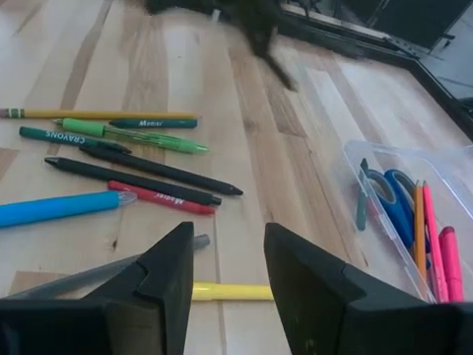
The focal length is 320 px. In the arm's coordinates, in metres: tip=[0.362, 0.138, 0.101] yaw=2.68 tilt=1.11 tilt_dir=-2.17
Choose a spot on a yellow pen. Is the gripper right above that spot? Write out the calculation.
Yellow pen: at (209, 291)
Where the gripper would land: (163, 333)
Error right in the picture ≈ 0.027 m
Error up in the picture ≈ 0.027 m
Picture right, in the arm's axes = (cos(yaw), sin(yaw)) = (cos(2.68), sin(2.68)) = (-0.895, 0.445)
Picture up, in the arm's axes = (-sin(yaw), cos(yaw)) = (-0.445, -0.895)
Move = error right · picture right + error up · picture up = 0.027 · (-0.895, 0.445) + 0.027 · (-0.445, -0.895) = (-0.036, -0.012) m
New position = tip + move = (0.362, 0.138) + (-0.036, -0.012) = (0.326, 0.126) m
Distance to move = √((-0.036)² + (-0.012)²) = 0.038 m
Lined up (within 0.02 m)? 0.038 ≥ 0.02, so no
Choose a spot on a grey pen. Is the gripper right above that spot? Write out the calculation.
Grey pen: at (46, 291)
Where the gripper would land: (163, 333)
Error right in the picture ≈ -0.073 m
Error up in the picture ≈ 0.017 m
Picture right, in the arm's axes = (cos(yaw), sin(yaw)) = (cos(2.68), sin(2.68)) = (-0.895, 0.445)
Picture up, in the arm's axes = (-sin(yaw), cos(yaw)) = (-0.445, -0.895)
Move = error right · picture right + error up · picture up = -0.073 · (-0.895, 0.445) + 0.017 · (-0.445, -0.895) = (0.058, -0.048) m
New position = tip + move = (0.362, 0.138) + (0.058, -0.048) = (0.420, 0.090) m
Distance to move = √(0.058² + (-0.048)²) = 0.075 m
Lined up (within 0.02 m)? 0.075 ≥ 0.02, so no
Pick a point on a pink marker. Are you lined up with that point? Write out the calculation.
Pink marker: at (447, 235)
Where the gripper would land: (163, 333)
Error right in the picture ≈ 0.266 m
Error up in the picture ≈ 0.105 m
Picture right, in the arm's axes = (cos(yaw), sin(yaw)) = (cos(2.68), sin(2.68)) = (-0.895, 0.445)
Picture up, in the arm's axes = (-sin(yaw), cos(yaw)) = (-0.445, -0.895)
Move = error right · picture right + error up · picture up = 0.266 · (-0.895, 0.445) + 0.105 · (-0.445, -0.895) = (-0.285, 0.024) m
New position = tip + move = (0.362, 0.138) + (-0.285, 0.024) = (0.077, 0.162) m
Distance to move = √((-0.285)² + 0.024²) = 0.286 m
Lined up (within 0.02 m)? 0.286 ≥ 0.02, so no
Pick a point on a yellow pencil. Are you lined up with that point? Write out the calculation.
Yellow pencil: at (5, 112)
Where the gripper would land: (163, 333)
Error right in the picture ≈ -0.152 m
Error up in the picture ≈ 0.162 m
Picture right, in the arm's axes = (cos(yaw), sin(yaw)) = (cos(2.68), sin(2.68)) = (-0.895, 0.445)
Picture up, in the arm's axes = (-sin(yaw), cos(yaw)) = (-0.445, -0.895)
Move = error right · picture right + error up · picture up = -0.152 · (-0.895, 0.445) + 0.162 · (-0.445, -0.895) = (0.064, -0.213) m
New position = tip + move = (0.362, 0.138) + (0.064, -0.213) = (0.426, -0.075) m
Distance to move = √(0.064² + (-0.213)²) = 0.222 m
Lined up (within 0.02 m)? 0.222 ≥ 0.02, so no
